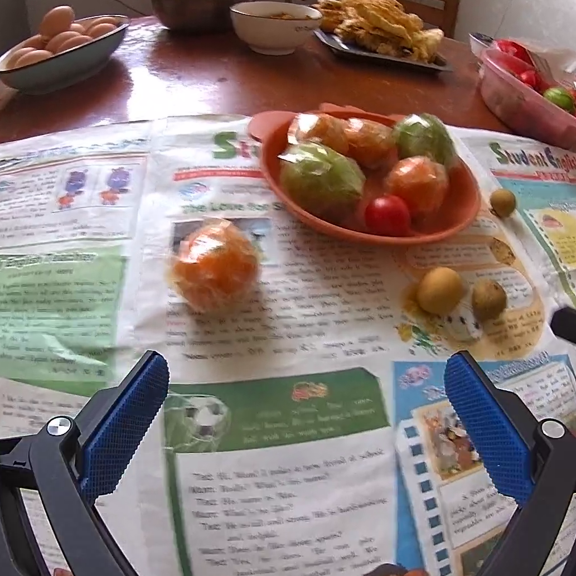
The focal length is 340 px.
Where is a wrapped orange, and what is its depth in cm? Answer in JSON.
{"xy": [216, 272], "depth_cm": 14.6}
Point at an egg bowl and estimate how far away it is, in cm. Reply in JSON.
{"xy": [60, 58], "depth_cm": 24.1}
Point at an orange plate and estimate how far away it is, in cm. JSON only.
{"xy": [456, 219], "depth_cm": 21.2}
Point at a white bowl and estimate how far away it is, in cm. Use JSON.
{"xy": [275, 27], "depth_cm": 32.7}
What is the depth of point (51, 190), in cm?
19.4
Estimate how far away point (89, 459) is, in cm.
5.8
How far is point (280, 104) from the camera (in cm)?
29.9
